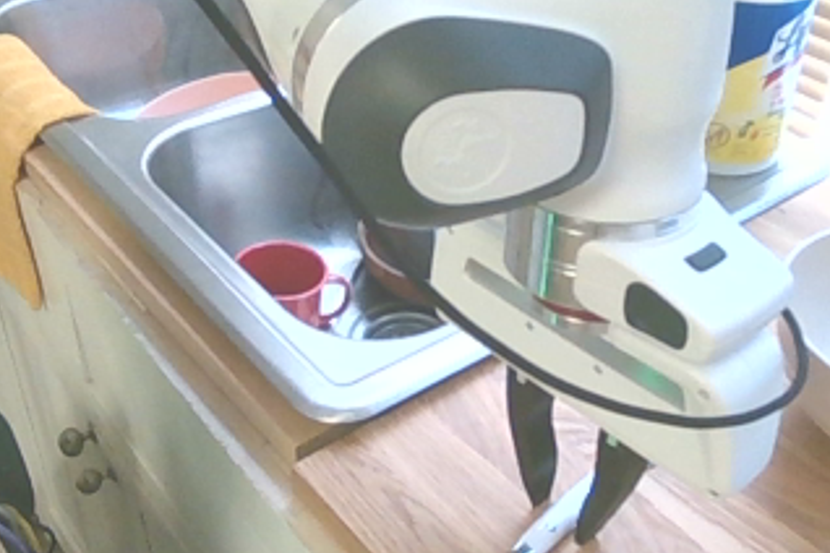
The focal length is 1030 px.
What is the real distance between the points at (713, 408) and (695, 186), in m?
0.093
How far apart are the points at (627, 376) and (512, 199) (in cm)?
13.1
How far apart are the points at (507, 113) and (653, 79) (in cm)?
6.5
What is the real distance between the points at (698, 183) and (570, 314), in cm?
8.3
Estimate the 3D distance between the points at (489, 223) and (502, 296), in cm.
3.9
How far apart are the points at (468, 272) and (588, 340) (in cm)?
8.3
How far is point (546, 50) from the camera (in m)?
0.364
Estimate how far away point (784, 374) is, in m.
0.442
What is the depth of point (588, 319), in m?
0.468
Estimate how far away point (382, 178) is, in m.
0.373
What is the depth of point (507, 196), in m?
0.383
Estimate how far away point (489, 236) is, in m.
0.517
